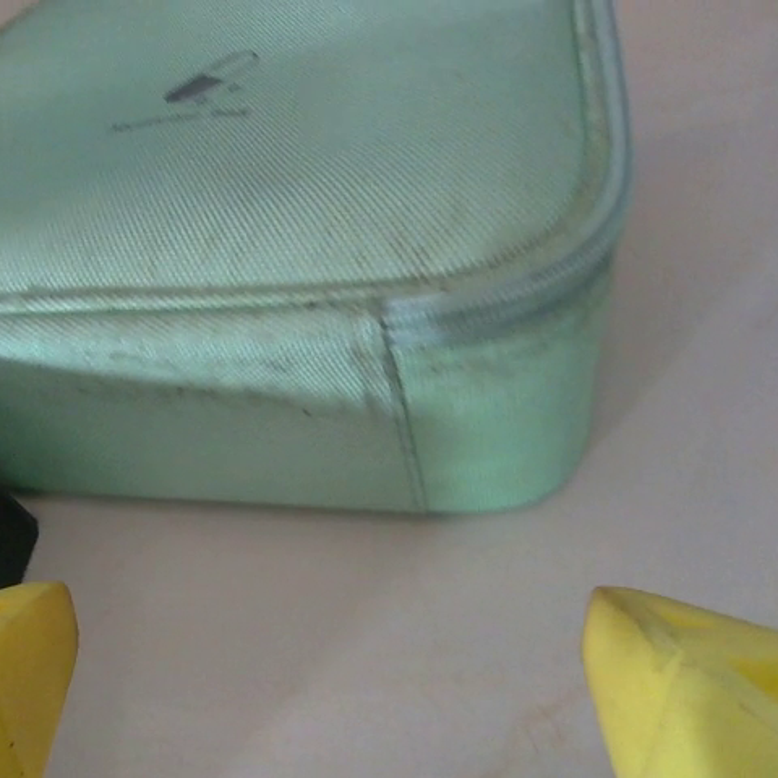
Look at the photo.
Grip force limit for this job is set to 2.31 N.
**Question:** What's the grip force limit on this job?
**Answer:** The grip force limit is 2.31 N.

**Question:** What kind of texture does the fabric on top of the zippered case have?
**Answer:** It has a fine diagonal ribbed weave.

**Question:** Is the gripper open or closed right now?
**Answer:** Open, fingers apart.

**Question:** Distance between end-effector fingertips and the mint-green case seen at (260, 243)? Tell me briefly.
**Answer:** Right now, the mint-green case seen at (260, 243) is 3.4 in from the gripper tips.

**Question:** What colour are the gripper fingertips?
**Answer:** The gripper fingertips are yellow.

